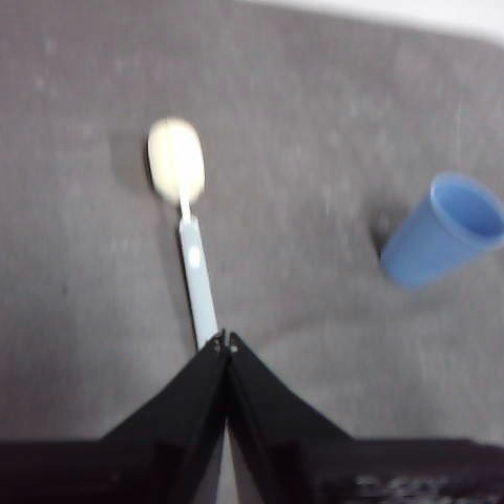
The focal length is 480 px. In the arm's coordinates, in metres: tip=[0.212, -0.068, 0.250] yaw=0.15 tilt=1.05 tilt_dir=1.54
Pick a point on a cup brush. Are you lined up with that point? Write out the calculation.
Cup brush: pixel (193, 253)
Going straight down, the gripper lands: below the picture
Gap right in the picture: about 0.036 m
Gap up in the picture: about 0.207 m
Picture right, in the arm's axes = (cos(yaw), sin(yaw)) = (cos(0.15), sin(0.15)) = (0.989, 0.149)
Picture up, in the arm's axes = (-sin(yaw), cos(yaw)) = (-0.149, 0.989)
Move = gap right * picture right + gap up * picture up = 0.036 * (0.989, 0.149) + 0.207 * (-0.149, 0.989) = (0.005, 0.210) m
Target = tip + move = (0.212, -0.068) + (0.005, 0.210) = (0.217, 0.142) m
Distance to move = sqrt(0.005^2 + 0.210^2) = 0.210 m
Lined up (within 0.02 m)? 0.210 >= 0.02, so no
